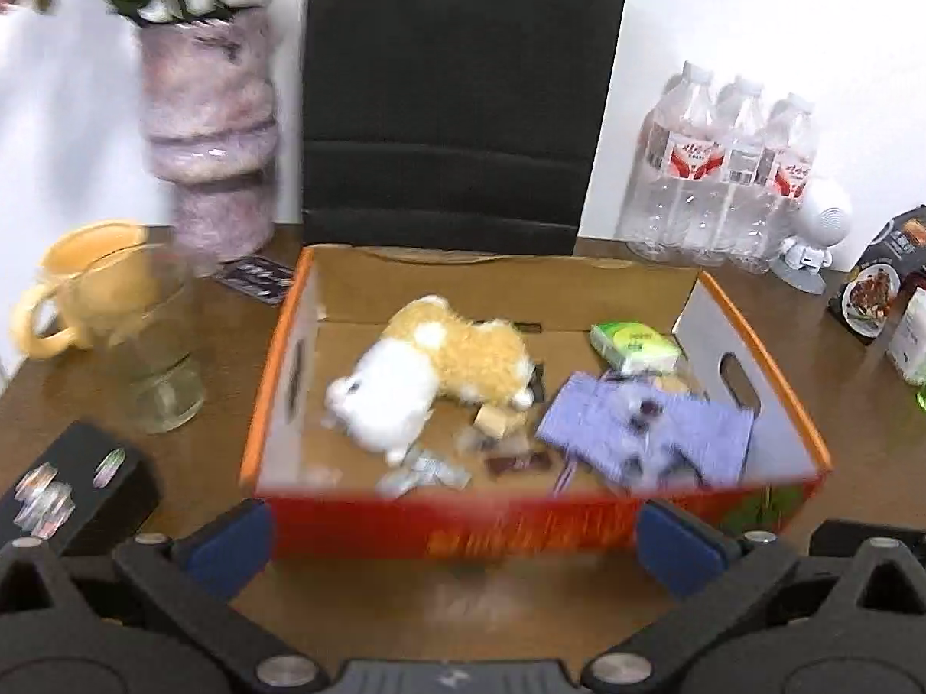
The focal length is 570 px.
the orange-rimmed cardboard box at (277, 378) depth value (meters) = 0.316
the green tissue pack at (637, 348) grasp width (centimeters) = 7.0
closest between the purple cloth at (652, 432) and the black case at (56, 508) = black case
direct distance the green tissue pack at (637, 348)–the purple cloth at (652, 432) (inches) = 3.0
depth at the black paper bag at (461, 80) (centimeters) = 42.5
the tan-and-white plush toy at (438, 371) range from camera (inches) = 14.7
